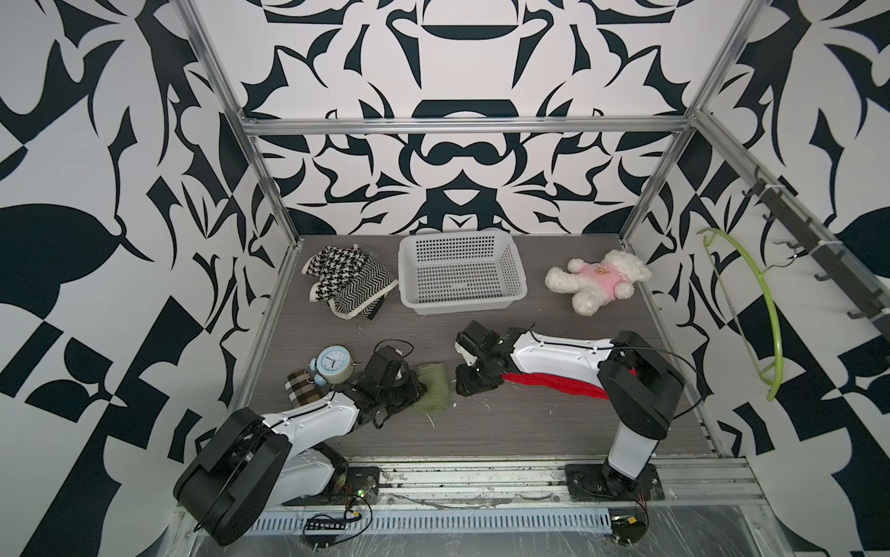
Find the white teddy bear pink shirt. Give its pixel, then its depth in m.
(592, 285), 1.006 m
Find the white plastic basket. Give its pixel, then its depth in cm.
(441, 271), 112.0 cm
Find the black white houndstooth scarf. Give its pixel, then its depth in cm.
(352, 280), 96.7 cm
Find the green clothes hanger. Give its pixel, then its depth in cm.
(763, 373), 68.6 cm
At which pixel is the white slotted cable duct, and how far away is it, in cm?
(292, 522), 71.4 cm
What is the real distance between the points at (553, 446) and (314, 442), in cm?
54.8
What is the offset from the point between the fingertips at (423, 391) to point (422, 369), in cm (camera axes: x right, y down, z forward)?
0.0, -6.1, -1.9
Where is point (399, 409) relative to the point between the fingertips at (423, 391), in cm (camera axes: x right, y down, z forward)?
-4.9, 1.2, -8.7
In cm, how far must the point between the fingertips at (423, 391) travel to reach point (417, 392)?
11.1
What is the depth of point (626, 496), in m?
0.668
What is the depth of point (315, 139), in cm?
98.5
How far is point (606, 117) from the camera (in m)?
0.942
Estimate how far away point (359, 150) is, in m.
1.006
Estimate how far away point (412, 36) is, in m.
0.791
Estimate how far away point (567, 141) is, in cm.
100.0
